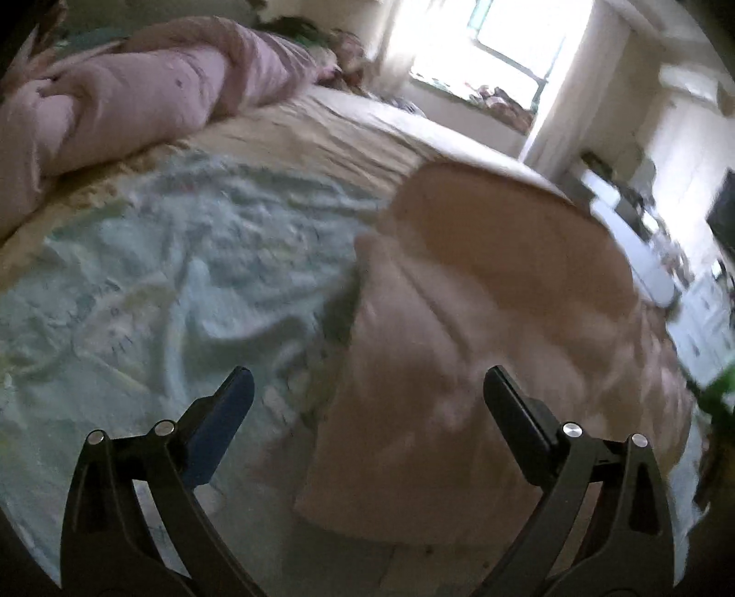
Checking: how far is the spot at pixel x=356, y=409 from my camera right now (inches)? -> 5.3
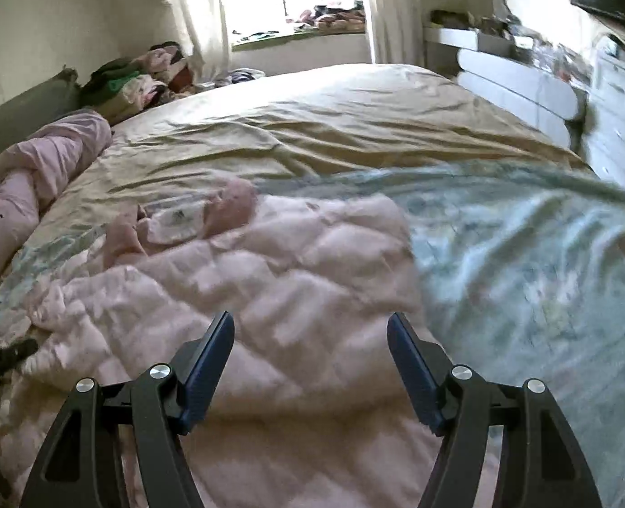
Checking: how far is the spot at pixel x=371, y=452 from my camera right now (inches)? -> 5.3
